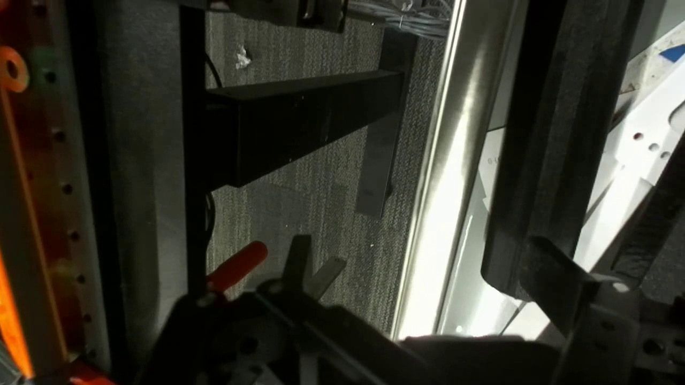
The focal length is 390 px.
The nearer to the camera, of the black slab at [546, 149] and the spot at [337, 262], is the black slab at [546, 149].
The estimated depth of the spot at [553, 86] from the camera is 16 cm.
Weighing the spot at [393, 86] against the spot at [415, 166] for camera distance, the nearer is the spot at [393, 86].
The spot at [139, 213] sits 19 cm from the camera.
